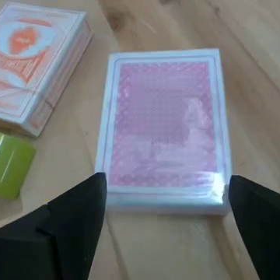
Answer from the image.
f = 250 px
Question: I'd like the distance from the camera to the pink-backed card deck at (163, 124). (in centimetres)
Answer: approximately 13.0 centimetres

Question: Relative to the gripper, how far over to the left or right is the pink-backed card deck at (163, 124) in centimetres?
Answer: left: 0.1 centimetres

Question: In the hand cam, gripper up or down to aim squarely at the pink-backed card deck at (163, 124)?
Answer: up

